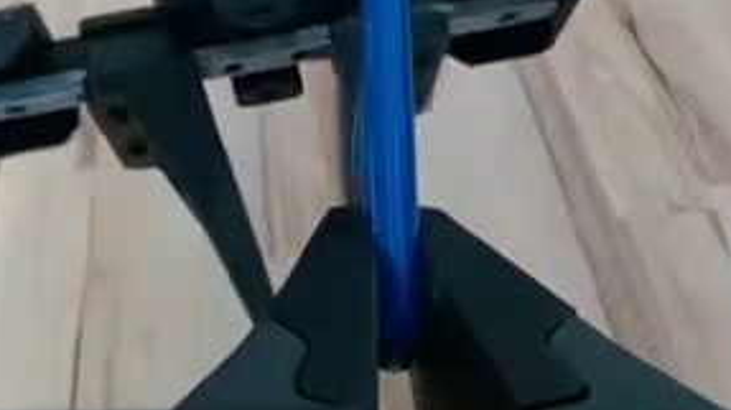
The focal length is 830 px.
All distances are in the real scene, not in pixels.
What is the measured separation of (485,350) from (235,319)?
0.861 feet

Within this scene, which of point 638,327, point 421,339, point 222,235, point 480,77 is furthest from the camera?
point 480,77

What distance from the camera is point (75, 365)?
0.310 metres

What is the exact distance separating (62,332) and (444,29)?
197mm

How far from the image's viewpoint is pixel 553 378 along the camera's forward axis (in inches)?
2.57

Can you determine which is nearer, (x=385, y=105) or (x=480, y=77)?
(x=385, y=105)

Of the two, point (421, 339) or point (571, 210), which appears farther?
point (571, 210)

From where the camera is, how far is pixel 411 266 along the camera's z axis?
0.305ft

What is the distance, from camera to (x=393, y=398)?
0.308m

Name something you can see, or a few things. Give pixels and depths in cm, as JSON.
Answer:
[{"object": "blue-handled screwdriver", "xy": [378, 80], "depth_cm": 10.0}, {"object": "blue handle", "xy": [390, 243], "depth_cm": 9.4}]

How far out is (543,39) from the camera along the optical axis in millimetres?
253

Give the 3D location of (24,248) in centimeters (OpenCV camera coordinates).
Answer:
(-14.3, 1.8, 34.1)

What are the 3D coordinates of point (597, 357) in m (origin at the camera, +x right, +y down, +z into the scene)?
(0.018, 0.012, 0.069)

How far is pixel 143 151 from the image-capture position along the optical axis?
225 mm

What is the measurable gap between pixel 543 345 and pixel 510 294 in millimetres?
11

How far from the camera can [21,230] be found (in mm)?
346

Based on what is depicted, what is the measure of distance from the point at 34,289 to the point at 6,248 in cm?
2.6

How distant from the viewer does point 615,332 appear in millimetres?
327
